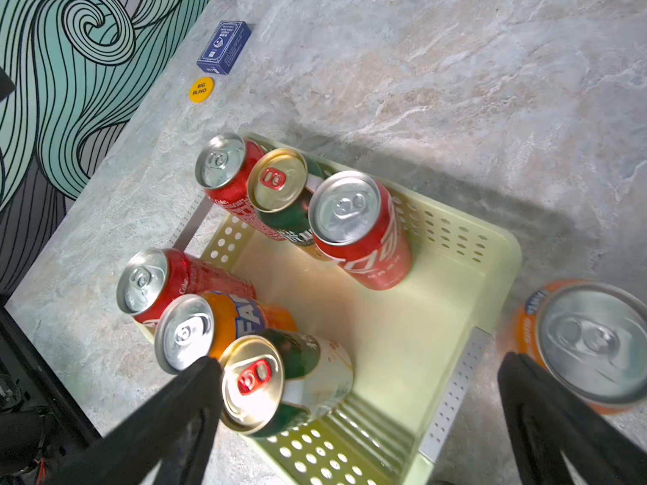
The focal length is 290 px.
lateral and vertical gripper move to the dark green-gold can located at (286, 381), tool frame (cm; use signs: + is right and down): -4.8, 6.1
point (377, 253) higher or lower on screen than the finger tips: higher
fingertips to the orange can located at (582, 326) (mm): 123
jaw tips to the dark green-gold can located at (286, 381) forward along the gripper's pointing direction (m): 0.064
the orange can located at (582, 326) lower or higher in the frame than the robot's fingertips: higher
